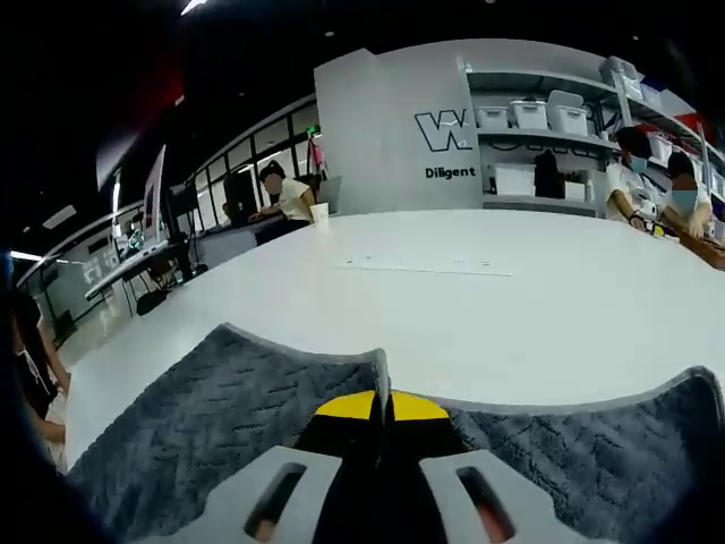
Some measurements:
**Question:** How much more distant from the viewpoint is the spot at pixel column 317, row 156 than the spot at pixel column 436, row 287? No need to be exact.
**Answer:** 208 centimetres

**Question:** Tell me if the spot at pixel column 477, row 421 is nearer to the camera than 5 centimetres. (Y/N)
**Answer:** N

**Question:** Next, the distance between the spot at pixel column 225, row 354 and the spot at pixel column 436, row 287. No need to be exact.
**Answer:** 25 centimetres

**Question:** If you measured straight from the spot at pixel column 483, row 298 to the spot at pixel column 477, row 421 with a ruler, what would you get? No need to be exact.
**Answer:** 15 centimetres

